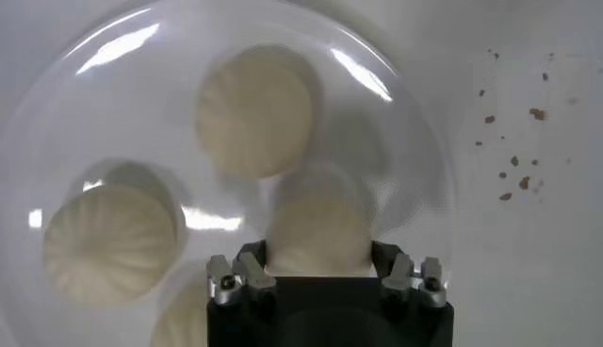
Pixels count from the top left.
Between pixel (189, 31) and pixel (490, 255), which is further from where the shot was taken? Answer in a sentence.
Given pixel (490, 255) and pixel (189, 31), the farther one from the lens is pixel (490, 255).
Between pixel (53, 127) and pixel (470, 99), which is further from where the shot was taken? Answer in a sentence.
Given pixel (470, 99) and pixel (53, 127), the farther one from the lens is pixel (470, 99).
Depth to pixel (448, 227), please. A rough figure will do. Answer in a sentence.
Measured from the camera, pixel (448, 227) is 25 centimetres away.
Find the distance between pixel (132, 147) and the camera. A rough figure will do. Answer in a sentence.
The camera depth at pixel (132, 147) is 22 centimetres.
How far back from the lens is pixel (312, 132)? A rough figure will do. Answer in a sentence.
The camera's distance to pixel (312, 132) comes out to 23 centimetres.
